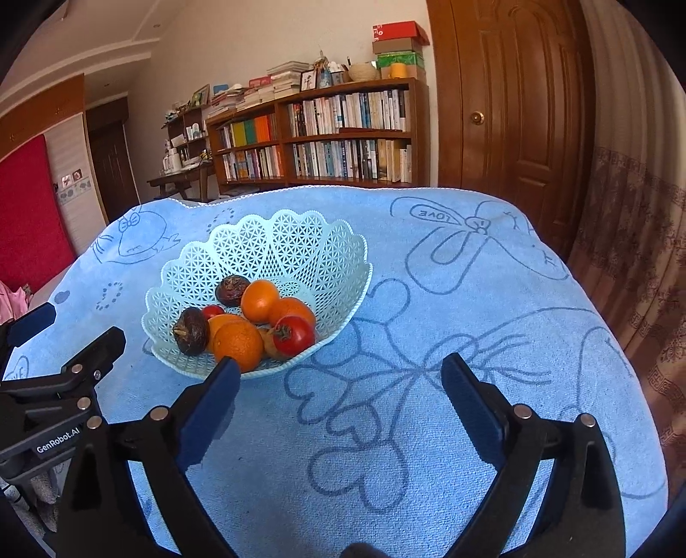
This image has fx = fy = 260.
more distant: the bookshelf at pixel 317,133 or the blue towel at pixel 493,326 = the bookshelf
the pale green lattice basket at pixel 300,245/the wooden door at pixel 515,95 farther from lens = the wooden door
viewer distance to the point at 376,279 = 27.8 centimetres
